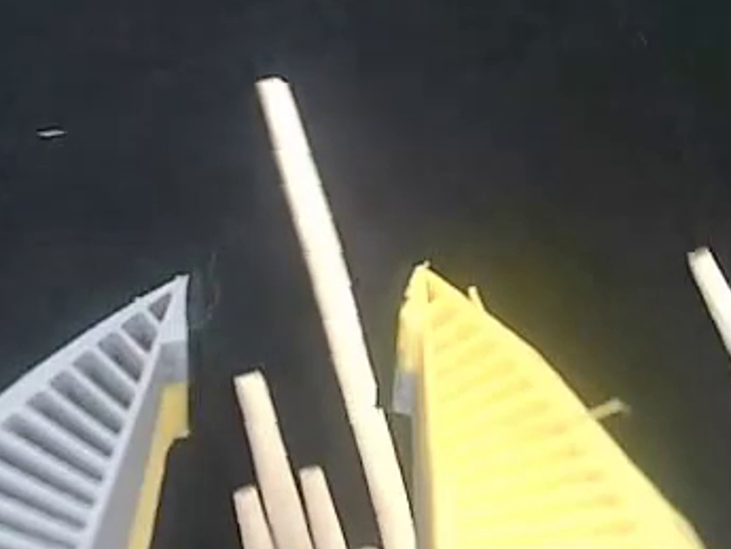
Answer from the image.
If you measured from the camera, would point (452, 494) or point (147, 100) be closer?

point (452, 494)

Now determine: point (147, 56) or point (172, 395), which is farther from the camera?

point (147, 56)

Which is closer to where the photo was taken from, point (66, 399) or point (342, 28)?

point (66, 399)

What's the distance to point (727, 333) from the camera position? Use cm. Number only.

18.0

